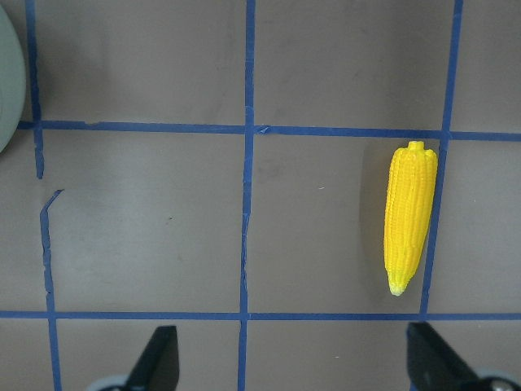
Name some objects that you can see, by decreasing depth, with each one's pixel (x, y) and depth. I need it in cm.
yellow toy corn: [413, 170], 41.6 cm
pale green plate: [12, 71], 39.7 cm

